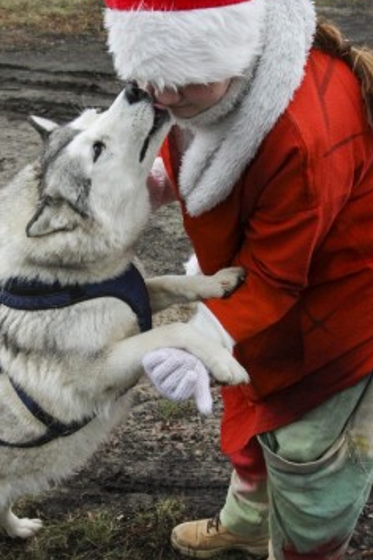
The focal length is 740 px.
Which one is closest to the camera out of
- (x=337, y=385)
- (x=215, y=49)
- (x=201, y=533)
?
(x=215, y=49)

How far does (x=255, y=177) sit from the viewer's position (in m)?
1.96

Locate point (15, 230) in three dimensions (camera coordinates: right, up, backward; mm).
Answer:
(-615, 178, -2626)

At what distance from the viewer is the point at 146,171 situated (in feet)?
7.80

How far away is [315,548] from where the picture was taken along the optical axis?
2.50 metres

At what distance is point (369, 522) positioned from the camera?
3.27 m

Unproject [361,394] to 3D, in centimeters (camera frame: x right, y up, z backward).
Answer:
(54, -36, -230)

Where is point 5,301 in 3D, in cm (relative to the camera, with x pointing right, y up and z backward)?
(-64, -8, -256)

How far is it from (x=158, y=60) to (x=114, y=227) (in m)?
0.67

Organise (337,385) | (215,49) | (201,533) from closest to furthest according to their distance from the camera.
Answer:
(215,49) → (337,385) → (201,533)

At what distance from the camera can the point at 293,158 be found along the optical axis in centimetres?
183

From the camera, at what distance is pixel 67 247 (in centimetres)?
244

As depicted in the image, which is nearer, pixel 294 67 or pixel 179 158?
pixel 294 67

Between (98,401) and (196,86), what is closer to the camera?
(196,86)

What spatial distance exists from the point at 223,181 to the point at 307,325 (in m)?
0.51

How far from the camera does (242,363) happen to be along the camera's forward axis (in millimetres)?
2282

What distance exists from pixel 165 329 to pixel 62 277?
446 millimetres

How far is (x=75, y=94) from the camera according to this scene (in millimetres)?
10124

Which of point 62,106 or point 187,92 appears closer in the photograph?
point 187,92

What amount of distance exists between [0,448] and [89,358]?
53 cm

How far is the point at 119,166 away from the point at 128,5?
578mm

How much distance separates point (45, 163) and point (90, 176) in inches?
12.7

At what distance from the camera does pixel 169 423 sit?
3.89m
